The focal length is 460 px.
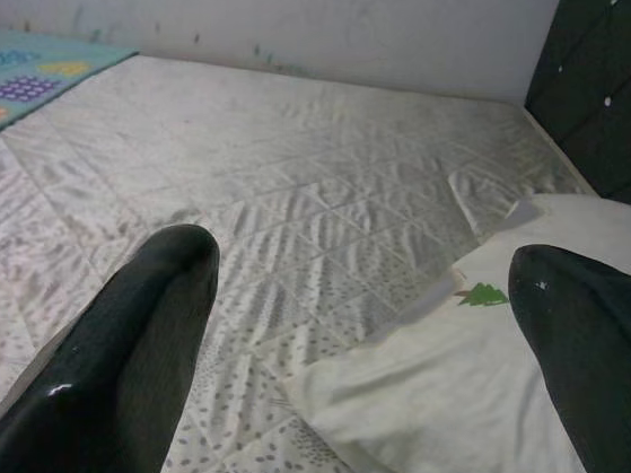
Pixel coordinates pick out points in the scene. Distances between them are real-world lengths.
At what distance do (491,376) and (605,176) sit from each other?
751mm

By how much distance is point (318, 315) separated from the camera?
1.976 feet

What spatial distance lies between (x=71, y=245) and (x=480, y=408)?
22.93 inches

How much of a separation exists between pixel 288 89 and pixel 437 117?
42.1 centimetres

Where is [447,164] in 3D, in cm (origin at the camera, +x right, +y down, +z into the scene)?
(29.4, -16.1, 100.5)

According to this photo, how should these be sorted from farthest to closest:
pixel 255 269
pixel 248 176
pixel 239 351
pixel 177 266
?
pixel 248 176, pixel 255 269, pixel 239 351, pixel 177 266

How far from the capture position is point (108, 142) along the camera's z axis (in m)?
0.93

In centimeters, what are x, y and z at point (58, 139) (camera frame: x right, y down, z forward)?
(-51.0, -19.3, 92.8)

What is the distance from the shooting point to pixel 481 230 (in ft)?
2.65

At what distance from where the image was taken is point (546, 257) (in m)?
0.09

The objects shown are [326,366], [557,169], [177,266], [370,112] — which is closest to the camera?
[177,266]

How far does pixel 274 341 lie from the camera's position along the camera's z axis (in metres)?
0.56

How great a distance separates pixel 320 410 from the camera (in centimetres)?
42.5

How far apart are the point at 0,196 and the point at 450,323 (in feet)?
2.38

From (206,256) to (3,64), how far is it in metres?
1.42

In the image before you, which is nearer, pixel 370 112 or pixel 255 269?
pixel 255 269

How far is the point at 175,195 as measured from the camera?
799mm

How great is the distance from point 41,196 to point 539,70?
49.93 inches

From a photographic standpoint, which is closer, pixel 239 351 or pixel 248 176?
pixel 239 351

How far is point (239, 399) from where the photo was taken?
49.2cm

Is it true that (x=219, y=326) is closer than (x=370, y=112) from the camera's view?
Yes

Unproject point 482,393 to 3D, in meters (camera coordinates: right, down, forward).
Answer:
(0.137, 0.129, 0.373)

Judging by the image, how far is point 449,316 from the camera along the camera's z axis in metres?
0.45
